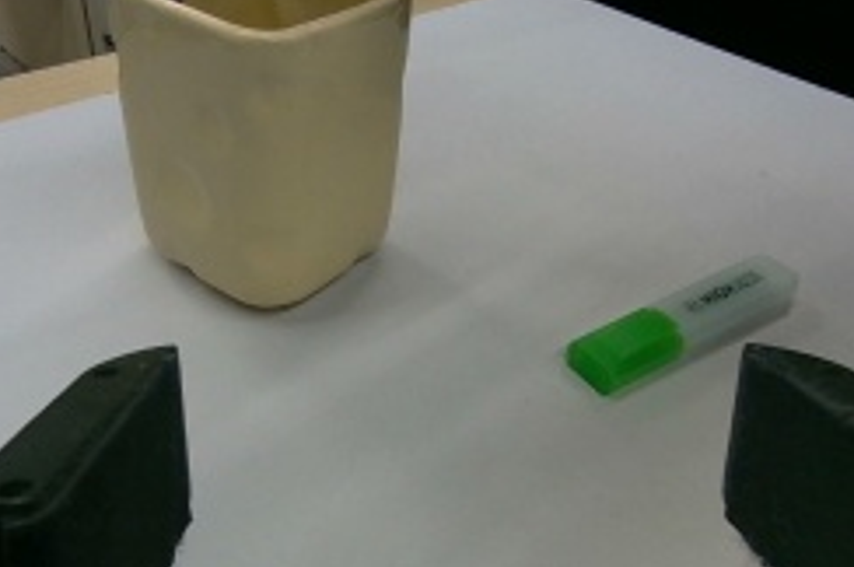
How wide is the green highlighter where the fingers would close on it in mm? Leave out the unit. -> 24
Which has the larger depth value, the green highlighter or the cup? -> green highlighter
